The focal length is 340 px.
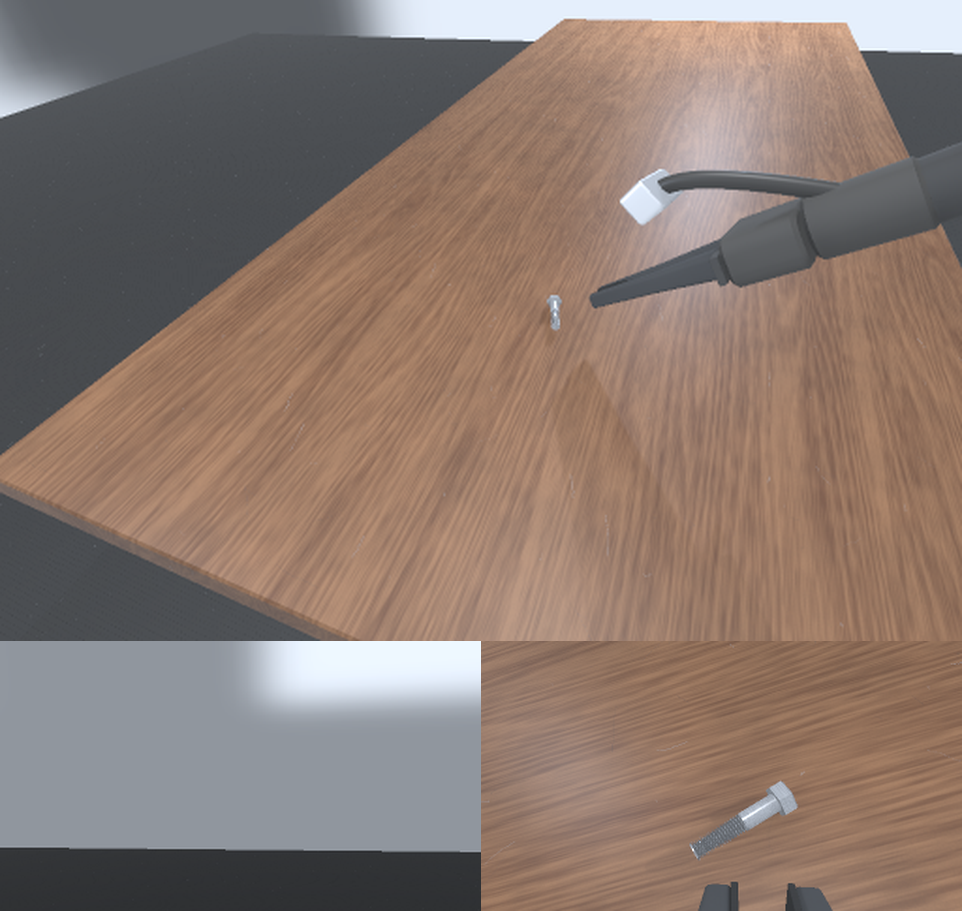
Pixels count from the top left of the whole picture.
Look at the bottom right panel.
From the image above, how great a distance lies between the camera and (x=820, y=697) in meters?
0.177

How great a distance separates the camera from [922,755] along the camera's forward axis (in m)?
0.146

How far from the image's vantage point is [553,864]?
0.152 meters

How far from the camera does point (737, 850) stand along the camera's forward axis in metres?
0.138

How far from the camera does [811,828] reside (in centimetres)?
13.7

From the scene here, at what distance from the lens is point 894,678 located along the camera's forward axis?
17.4cm

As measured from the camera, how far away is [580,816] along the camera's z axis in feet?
0.539

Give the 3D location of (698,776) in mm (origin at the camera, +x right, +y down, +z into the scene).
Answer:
(-11, 0, 164)

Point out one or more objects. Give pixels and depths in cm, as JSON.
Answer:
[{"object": "bolt", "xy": [748, 818], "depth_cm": 13.4}]

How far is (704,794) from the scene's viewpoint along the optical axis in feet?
0.515
